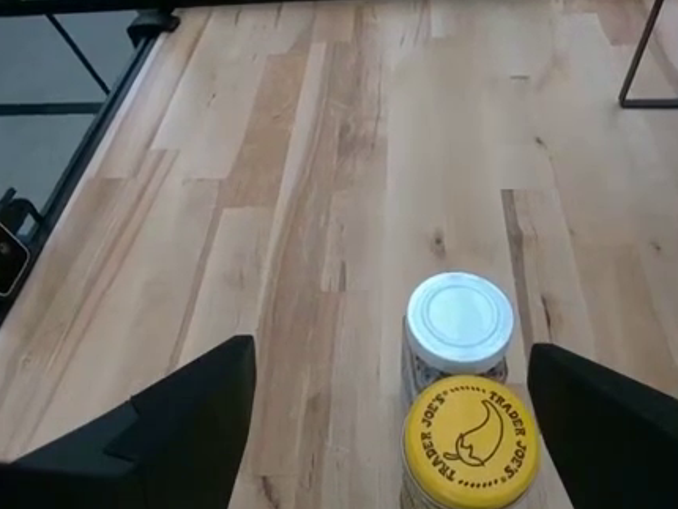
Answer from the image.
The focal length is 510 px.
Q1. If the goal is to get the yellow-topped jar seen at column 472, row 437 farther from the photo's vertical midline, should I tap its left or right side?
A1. Left.

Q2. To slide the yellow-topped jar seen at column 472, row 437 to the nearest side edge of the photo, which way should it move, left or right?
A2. Right.

